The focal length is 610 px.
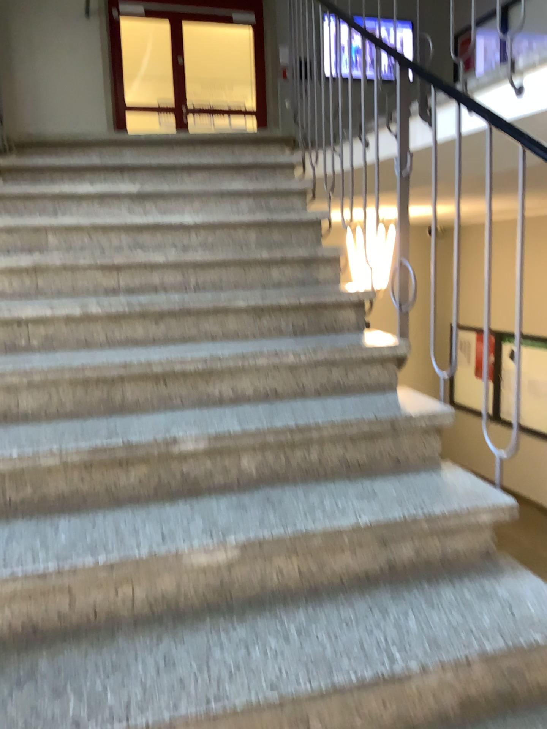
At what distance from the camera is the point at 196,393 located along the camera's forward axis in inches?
75.8

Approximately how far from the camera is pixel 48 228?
2.66m

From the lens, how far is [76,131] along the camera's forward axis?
3496 mm

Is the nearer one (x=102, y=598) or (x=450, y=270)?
(x=102, y=598)

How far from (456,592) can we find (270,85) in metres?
3.33

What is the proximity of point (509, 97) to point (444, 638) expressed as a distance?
2092 millimetres

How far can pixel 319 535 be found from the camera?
1459mm

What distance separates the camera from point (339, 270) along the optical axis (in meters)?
2.42

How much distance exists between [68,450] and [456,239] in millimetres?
1235

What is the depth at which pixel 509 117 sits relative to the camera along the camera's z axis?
2.44 m

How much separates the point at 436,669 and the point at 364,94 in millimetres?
2755

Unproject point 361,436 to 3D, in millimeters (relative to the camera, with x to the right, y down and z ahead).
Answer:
(260, 230, 1771)

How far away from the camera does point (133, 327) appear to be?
2.19 m

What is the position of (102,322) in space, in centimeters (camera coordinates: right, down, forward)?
(-60, -12, 217)

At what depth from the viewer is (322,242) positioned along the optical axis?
261 cm

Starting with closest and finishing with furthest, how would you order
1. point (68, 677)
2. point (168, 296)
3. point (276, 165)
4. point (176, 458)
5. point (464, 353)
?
point (68, 677) → point (176, 458) → point (464, 353) → point (168, 296) → point (276, 165)

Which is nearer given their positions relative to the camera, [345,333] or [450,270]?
[450,270]

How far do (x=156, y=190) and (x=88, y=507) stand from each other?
6.16 ft

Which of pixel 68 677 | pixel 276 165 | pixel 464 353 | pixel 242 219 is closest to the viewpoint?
pixel 68 677

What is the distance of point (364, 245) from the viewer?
2.33m

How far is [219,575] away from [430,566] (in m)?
0.53

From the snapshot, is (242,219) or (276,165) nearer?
(242,219)

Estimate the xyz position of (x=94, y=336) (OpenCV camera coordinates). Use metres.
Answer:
(-0.64, -0.07, 2.18)
